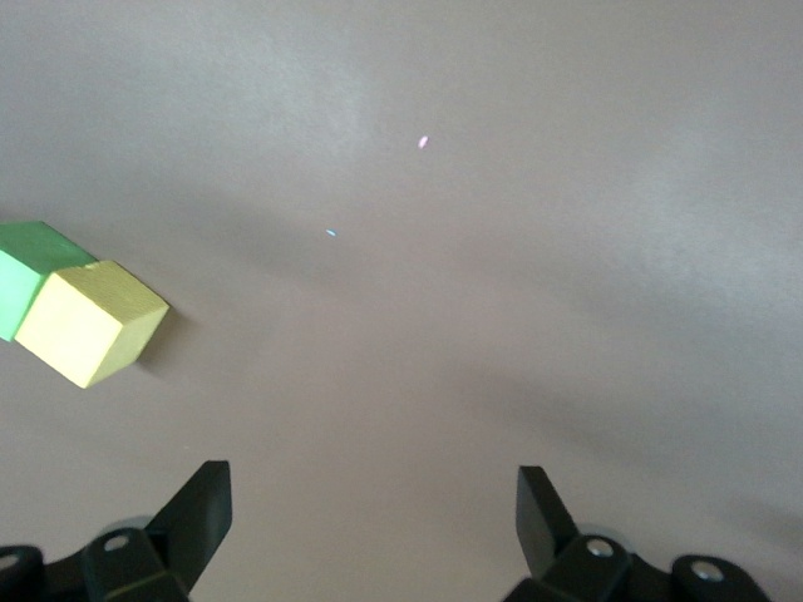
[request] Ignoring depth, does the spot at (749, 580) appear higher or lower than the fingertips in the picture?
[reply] Lower
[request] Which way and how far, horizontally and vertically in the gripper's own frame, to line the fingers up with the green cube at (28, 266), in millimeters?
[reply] Left: 247 millimeters, then up: 75 millimeters
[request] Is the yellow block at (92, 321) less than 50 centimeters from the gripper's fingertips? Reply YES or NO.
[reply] YES
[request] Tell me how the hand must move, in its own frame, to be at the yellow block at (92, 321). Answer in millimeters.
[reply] Left: 205 millimeters, then up: 37 millimeters, then forward: 171 millimeters
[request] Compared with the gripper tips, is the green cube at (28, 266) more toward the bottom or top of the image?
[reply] Top
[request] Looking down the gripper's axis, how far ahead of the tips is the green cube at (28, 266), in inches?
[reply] 6.7 inches
